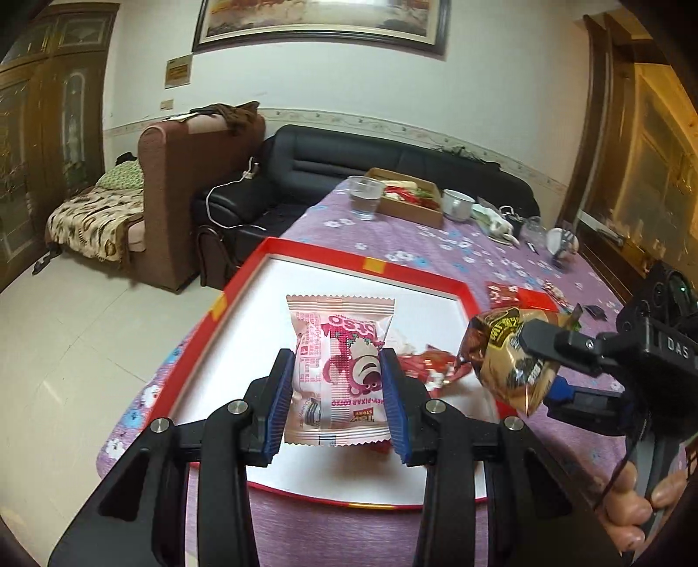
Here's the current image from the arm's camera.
Looking at this photo, is the purple tablecloth @ (458,257) or the pink snack packet @ (338,371) farther from where the picture was taken?
A. the pink snack packet
B. the purple tablecloth
B. the purple tablecloth
what depth is the red-rimmed tray @ (463,290) at
A. 65.4 cm
B. 31.4 cm
B. 31.4 cm
Order the spot at pixel (117,216) and the spot at pixel (360,106) by distance to the camera: which is closest?
A. the spot at pixel (360,106)
B. the spot at pixel (117,216)
B. the spot at pixel (117,216)
Hey, which is nearer the camera, the spot at pixel (389,496) or the spot at pixel (328,284)?
A. the spot at pixel (328,284)
B. the spot at pixel (389,496)
B. the spot at pixel (389,496)
Does the spot at pixel (186,205) sit beyond the 70 cm mark from the camera?
A. No
B. Yes
B. Yes
Determine the distance from the purple tablecloth @ (458,257) to the spot at pixel (328,284).
A. 100.1 cm
B. 26.7 cm
C. 51.7 cm
B. 26.7 cm
